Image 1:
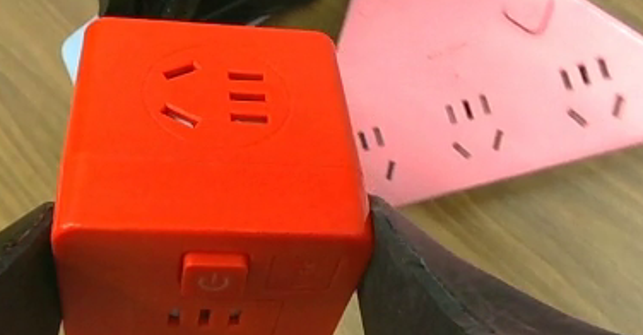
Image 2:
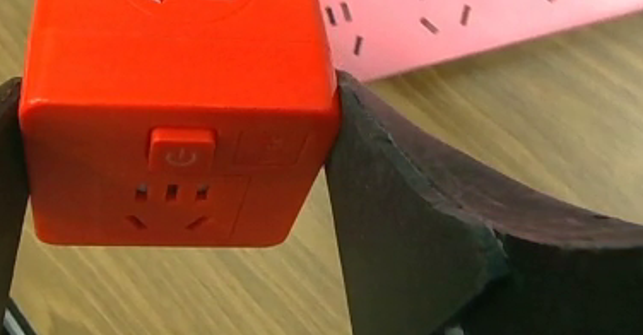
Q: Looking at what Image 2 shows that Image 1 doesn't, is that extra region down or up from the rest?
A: down
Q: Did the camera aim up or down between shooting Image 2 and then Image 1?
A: up
